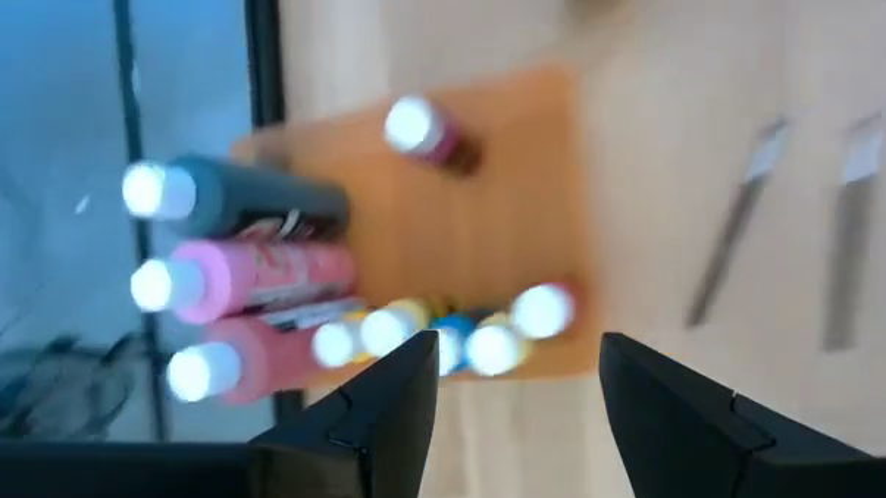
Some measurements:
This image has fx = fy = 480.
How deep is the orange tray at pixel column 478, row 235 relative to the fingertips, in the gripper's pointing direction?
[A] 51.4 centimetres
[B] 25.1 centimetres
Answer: B
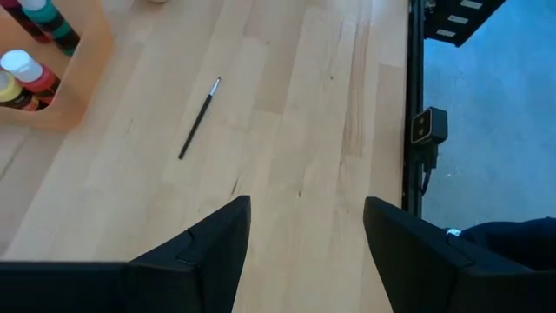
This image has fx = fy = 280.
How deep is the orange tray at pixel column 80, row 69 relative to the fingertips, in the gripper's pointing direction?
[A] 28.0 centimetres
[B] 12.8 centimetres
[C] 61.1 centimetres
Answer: A
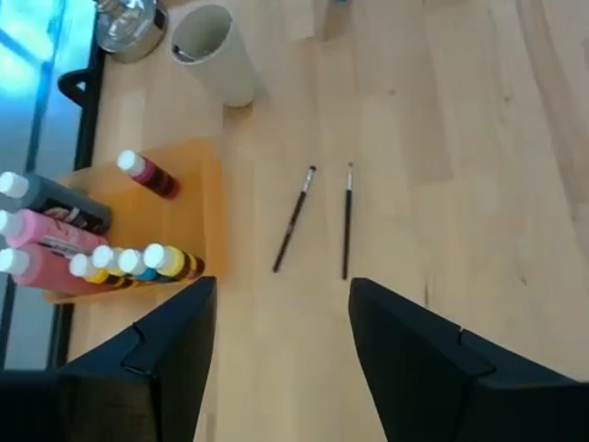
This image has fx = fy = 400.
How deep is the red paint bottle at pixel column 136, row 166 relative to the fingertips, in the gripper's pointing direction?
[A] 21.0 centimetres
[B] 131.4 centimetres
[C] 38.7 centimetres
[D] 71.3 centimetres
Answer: C
